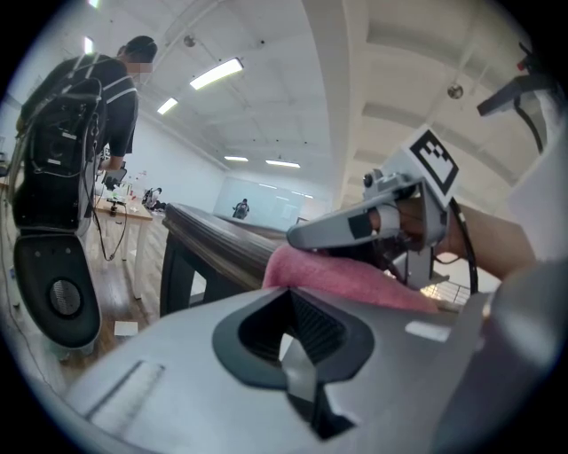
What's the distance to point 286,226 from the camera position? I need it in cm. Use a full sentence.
The z-distance from the camera to point 286,226 is 476.5 centimetres.
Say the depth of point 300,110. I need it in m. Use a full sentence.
The distance from the camera to point 300,110 is 2.637 metres.
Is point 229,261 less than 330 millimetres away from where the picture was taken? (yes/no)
Yes
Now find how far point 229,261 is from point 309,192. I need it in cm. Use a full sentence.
The distance separating point 309,192 and point 229,261 is roughly 488.4 centimetres.
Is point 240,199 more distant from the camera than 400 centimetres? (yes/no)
Yes
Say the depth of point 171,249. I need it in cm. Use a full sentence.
In this image, the depth of point 171,249 is roughly 19.5 centimetres.
